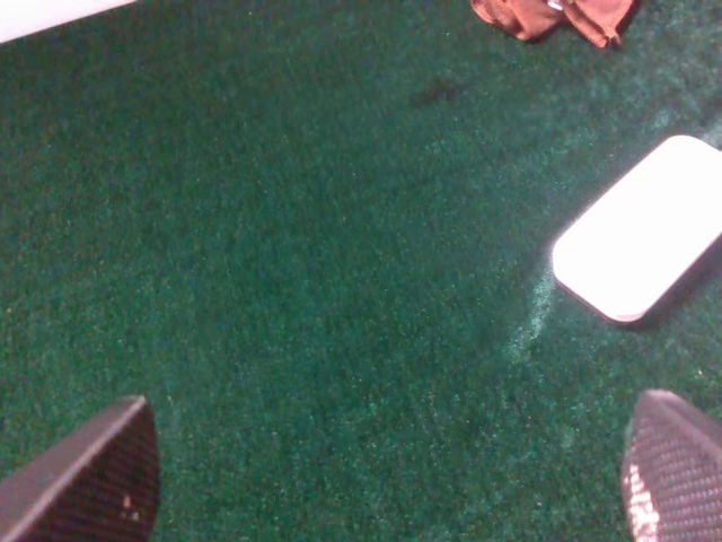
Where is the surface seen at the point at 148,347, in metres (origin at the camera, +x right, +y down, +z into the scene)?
(-0.128, 0.048, 0.416)

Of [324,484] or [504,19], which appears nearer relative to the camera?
[324,484]

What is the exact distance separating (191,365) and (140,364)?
3.1 cm

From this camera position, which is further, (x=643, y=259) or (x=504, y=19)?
(x=504, y=19)

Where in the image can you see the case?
(640, 229)

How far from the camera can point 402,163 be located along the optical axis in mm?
472

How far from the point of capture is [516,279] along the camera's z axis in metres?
0.414

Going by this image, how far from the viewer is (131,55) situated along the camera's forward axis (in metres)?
0.562

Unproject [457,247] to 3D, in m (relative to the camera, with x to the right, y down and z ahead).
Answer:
(0.061, -0.012, 0.430)

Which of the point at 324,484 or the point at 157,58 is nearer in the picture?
the point at 324,484

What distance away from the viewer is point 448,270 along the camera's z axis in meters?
0.422

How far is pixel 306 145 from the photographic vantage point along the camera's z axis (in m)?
0.490

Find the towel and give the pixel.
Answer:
(555, 17)

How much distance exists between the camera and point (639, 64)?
1.628ft

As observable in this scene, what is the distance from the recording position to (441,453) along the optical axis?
36.3 cm

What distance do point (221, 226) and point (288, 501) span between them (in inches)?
7.41

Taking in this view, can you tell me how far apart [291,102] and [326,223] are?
117 mm

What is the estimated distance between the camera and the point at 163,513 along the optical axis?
1.187 ft

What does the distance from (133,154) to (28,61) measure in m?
0.155
